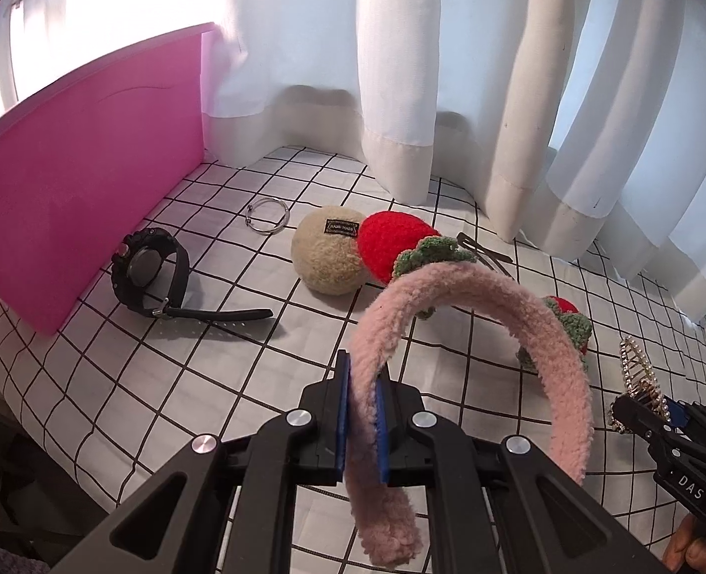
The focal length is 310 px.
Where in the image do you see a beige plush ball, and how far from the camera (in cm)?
(329,255), 21.1 cm

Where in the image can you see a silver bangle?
(267,217)

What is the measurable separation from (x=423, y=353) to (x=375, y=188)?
0.20m

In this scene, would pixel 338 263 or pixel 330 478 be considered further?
pixel 338 263

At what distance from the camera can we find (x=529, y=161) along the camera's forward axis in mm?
221

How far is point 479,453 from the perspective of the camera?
0.223 ft

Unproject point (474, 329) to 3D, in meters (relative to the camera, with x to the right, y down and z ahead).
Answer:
(0.093, 0.033, 0.222)

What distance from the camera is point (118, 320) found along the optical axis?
194 mm

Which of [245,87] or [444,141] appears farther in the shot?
[444,141]

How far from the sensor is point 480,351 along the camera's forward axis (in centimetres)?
21.0

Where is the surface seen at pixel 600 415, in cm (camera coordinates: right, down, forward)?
(20.6, 10.9, 17.6)

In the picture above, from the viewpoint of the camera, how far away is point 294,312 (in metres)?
0.22

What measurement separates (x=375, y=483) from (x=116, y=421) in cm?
18.2

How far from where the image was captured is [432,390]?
0.19 meters

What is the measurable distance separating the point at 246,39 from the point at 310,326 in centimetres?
29.0

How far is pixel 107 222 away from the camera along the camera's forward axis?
0.21 metres

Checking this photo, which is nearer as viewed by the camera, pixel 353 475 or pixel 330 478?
pixel 330 478

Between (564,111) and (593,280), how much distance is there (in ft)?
0.63

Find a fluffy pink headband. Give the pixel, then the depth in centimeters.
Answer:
[460, 293], 14.1 centimeters

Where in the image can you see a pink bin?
[81,189]

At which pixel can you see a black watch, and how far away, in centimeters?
[154,273], 21.4 centimeters

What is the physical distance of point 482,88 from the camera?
0.815ft
